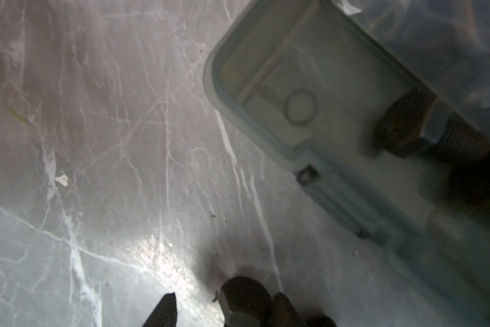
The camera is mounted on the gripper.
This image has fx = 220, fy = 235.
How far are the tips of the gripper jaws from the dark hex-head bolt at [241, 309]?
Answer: 0.9 cm
